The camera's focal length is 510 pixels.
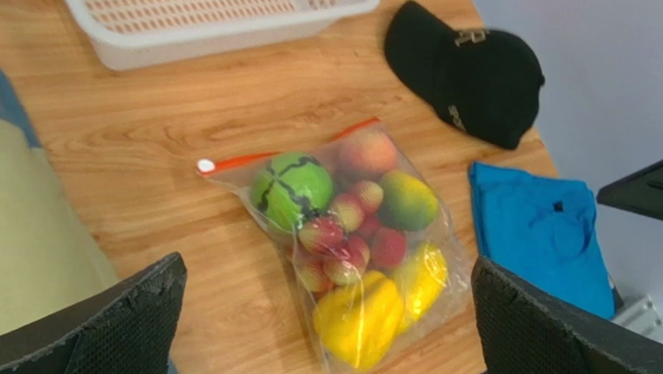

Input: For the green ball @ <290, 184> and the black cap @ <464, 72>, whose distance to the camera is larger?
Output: the black cap
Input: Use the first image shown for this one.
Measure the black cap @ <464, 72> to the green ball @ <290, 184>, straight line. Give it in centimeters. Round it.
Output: 34 cm
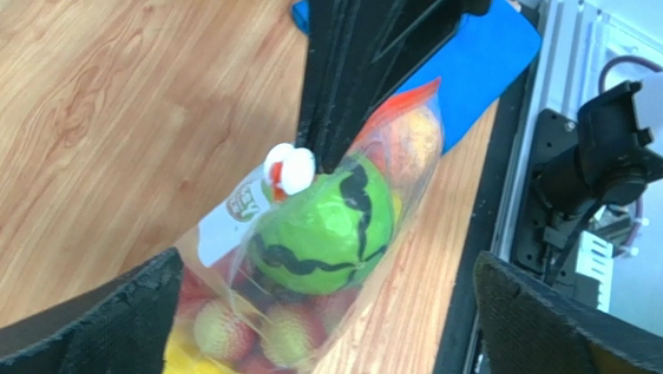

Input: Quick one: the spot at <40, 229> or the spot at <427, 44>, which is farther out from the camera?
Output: the spot at <40, 229>
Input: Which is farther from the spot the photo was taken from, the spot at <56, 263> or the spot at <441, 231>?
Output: the spot at <441, 231>
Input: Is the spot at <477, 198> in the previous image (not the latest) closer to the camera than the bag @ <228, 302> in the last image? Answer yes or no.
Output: no
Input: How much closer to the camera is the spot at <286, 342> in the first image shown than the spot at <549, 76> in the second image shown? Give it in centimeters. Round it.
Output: 12 cm
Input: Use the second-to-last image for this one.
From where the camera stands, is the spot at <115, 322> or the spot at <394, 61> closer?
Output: the spot at <115, 322>
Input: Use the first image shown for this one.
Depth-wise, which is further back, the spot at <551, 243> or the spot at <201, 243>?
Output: the spot at <551, 243>
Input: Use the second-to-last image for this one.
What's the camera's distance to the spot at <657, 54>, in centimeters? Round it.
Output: 72 cm
